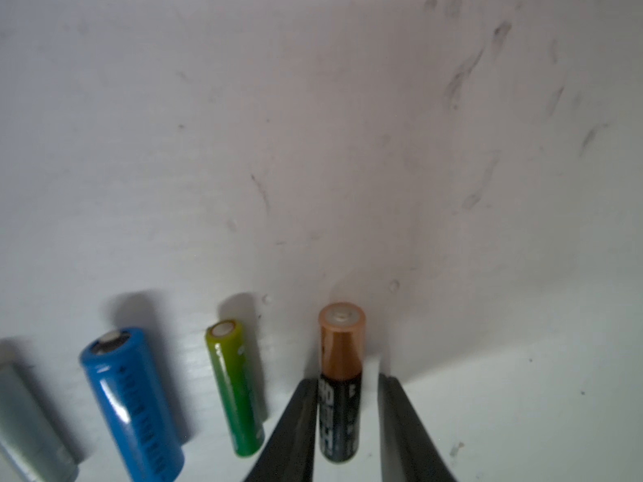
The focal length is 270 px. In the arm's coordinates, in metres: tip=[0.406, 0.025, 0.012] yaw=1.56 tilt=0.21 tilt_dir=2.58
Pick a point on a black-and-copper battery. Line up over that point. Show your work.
Black-and-copper battery: pixel (341, 352)
Spot straight below the gripper: (346, 392)
Offset right in the picture ≈ -0.003 m
Offset up in the picture ≈ 0.027 m
Picture right, in the arm's axes = (cos(yaw), sin(yaw)) = (cos(1.56), sin(1.56)) = (0.011, 1.000)
Picture up, in the arm's axes = (-sin(yaw), cos(yaw)) = (-1.000, 0.011)
Move = offset right × picture right + offset up × picture up = -0.003 × (0.011, 1.000) + 0.027 × (-1.000, 0.011) = (-0.027, -0.003) m
Goal = tip + move = (0.406, 0.025) + (-0.027, -0.003) = (0.379, 0.022) m
Length of the move = √((-0.027)² + (-0.003)²) = 0.027 m
Lined up to begin with (within 0.02 m)? 0.027 ≥ 0.02, so no
